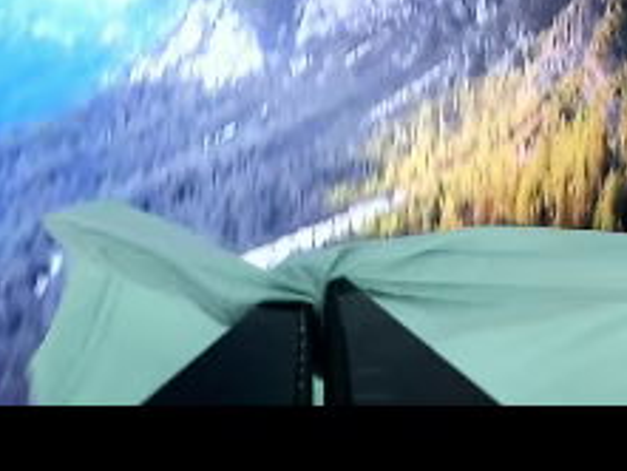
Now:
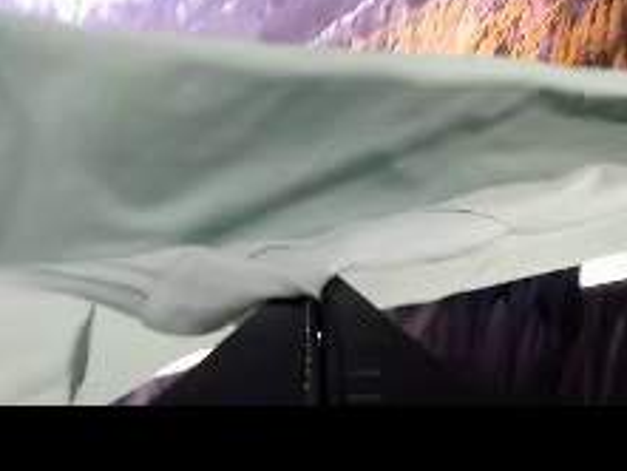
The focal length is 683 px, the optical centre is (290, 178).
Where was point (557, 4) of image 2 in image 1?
[618, 73]
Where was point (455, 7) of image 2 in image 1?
[512, 76]
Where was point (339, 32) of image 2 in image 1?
[406, 94]
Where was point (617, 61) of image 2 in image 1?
out of view
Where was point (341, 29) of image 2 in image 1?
[408, 92]
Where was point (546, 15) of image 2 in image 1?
[608, 83]
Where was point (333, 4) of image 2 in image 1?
[401, 74]
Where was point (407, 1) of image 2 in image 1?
[467, 72]
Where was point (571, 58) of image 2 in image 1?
out of view
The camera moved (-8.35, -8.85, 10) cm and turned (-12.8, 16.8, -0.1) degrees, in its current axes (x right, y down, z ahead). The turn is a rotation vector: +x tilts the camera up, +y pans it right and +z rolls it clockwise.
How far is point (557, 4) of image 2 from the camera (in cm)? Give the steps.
Match in image 1: (618, 73)
Lens distortion: small
With the camera's turn undone = (618, 73) rotated by (12.8, -16.8, 0.1) degrees = (408, -74)
Parallax in x = 408 − 557 = -149 px
Pixels from centre = 408 − 290 = 118 px
Depth = (focal length × move right − pixels from centre × move ahead) ÷ parallax = (683 × (-8.35) − 118 × 10) ÷ (-149) = (-5703.05 − 1180) ÷ (-149) = -6883.05 ÷ (-149) = 46.2 cm
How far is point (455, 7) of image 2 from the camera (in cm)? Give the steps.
Match in image 1: (512, 76)
Lens distortion: small
With the camera's turn undone = (512, 76) rotated by (12.8, -16.8, 0.1) degrees = (311, -79)
Parallax in x = 311 − 455 = -144 px
Pixels from centre = 311 − 290 = 21 px
Depth = (focal length × move right − pixels from centre × move ahead) ÷ parallax = (683 × (-8.35) − 21 × 10) ÷ (-144) = (-5703.05 − 210) ÷ (-144) = -5913.05 ÷ (-144) = 41.1 cm
